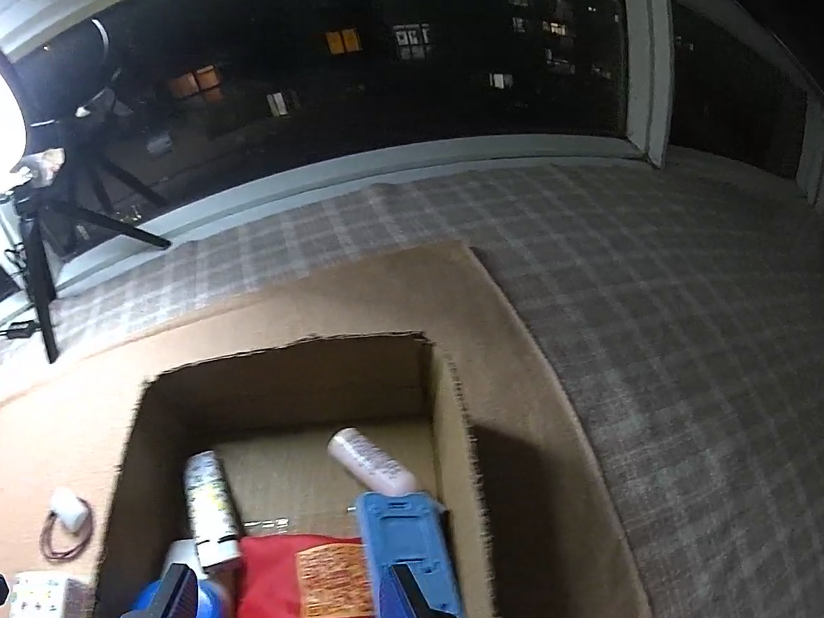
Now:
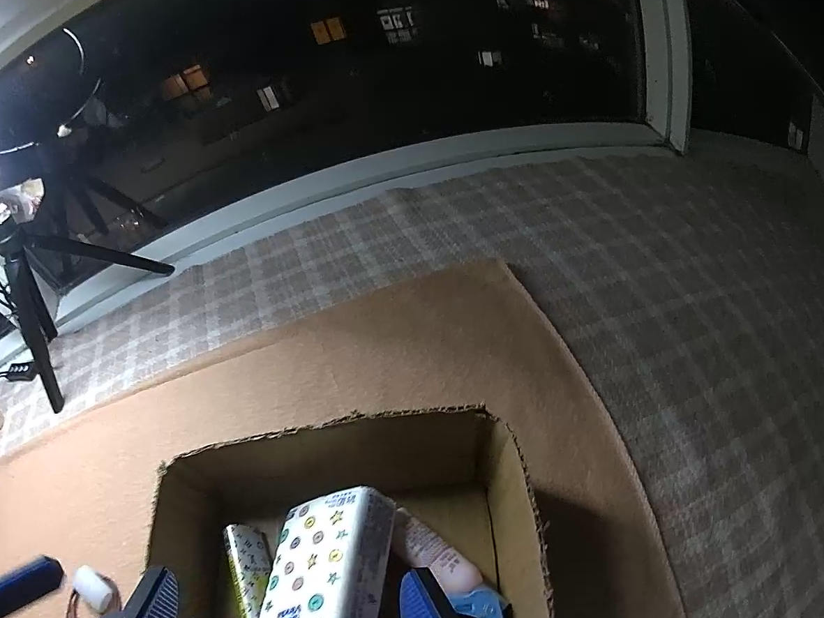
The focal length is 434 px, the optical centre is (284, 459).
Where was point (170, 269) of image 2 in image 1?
[168, 244]
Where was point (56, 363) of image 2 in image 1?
[55, 321]
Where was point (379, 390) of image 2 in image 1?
hidden
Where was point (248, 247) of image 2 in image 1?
[241, 227]
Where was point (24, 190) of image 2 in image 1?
[45, 157]
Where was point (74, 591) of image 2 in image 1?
[51, 513]
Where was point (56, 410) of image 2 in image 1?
[51, 360]
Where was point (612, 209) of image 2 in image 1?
[578, 208]
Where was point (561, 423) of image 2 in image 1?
[505, 372]
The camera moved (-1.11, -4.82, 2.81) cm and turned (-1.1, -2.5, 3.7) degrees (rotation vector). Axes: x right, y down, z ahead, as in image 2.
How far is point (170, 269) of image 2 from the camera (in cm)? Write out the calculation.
Same point in image 1: (168, 244)
Lens distortion: too large to triangulate
Depth: about 42.6 cm
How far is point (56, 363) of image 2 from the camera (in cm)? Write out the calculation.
Same point in image 1: (55, 321)
Lens distortion: too large to triangulate
Depth: about 43.8 cm
